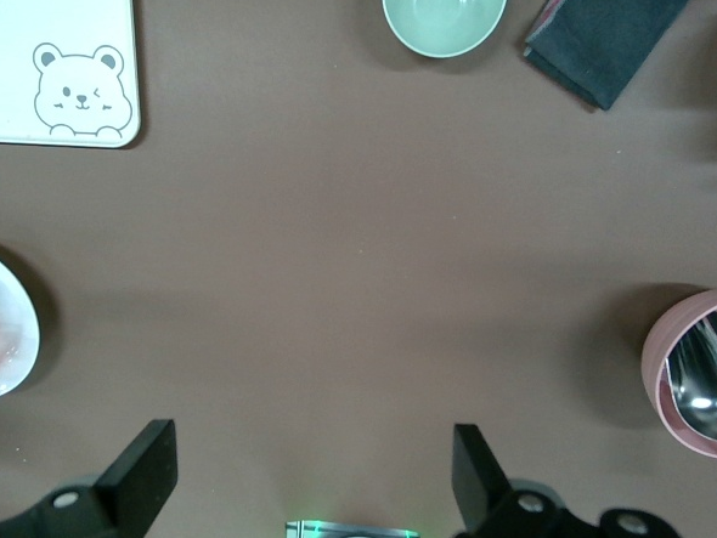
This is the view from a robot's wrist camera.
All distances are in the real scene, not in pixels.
Prompt: Judging from the image, how far is the spot at (671, 163) from the spot at (114, 92)? Reply in plain English.
Response: Straight line: 25.1in.

Prompt: Depth to the spot at (304, 295), please. Reply in plain English.
Response: Around 23.1in.

Prompt: How far does the spot at (250, 24) lie from the point of view of this shot? Reply in plain English.
Response: About 19.9in from the camera.

